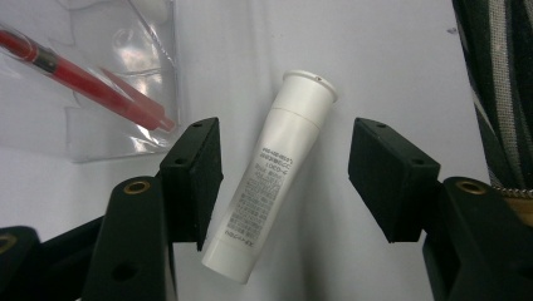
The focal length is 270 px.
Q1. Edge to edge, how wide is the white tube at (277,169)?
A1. 19 millimetres

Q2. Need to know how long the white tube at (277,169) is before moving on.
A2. 89 millimetres

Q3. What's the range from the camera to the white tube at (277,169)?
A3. 111 millimetres

